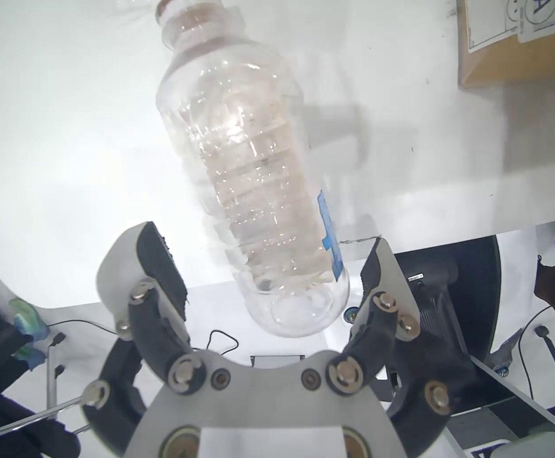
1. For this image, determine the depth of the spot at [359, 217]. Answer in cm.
15.5
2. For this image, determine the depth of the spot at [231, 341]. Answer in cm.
105.8
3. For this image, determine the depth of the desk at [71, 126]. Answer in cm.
13.0
